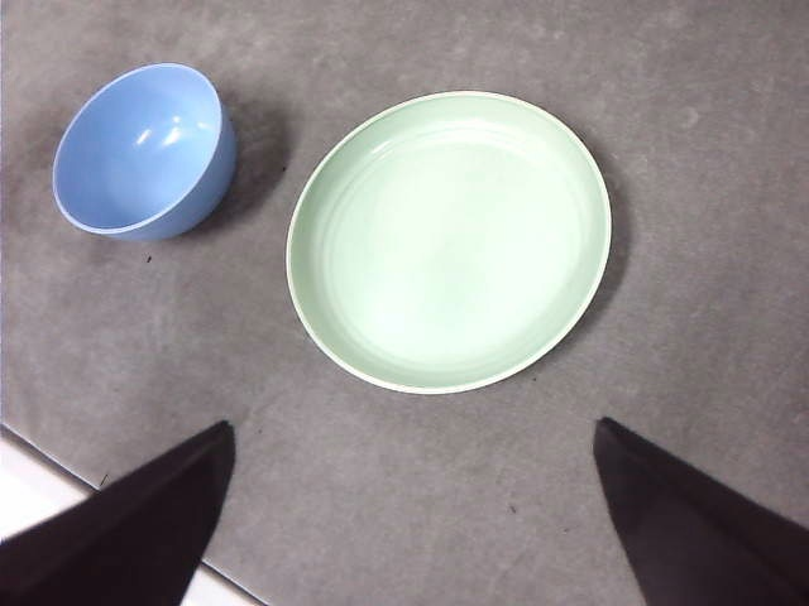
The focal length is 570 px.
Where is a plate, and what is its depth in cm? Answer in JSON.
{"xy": [448, 243], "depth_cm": 36.6}
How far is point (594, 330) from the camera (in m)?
0.329
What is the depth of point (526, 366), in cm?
31.2
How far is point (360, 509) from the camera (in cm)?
32.8
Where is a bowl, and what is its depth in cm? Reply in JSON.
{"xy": [144, 163], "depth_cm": 44.9}
